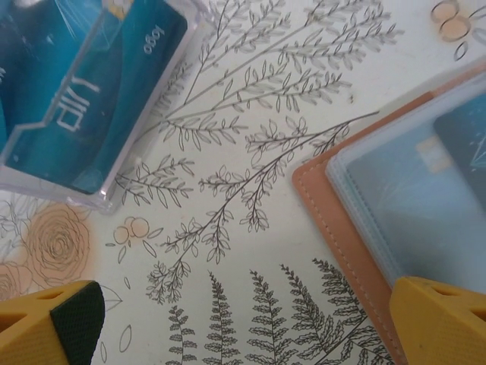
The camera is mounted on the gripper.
To face the blue VIP credit card at (73, 152) head-on, the hand should translate 0.071 m to the left and 0.030 m up.
Relative to my fingers, the tan card holder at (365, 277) is on my right.
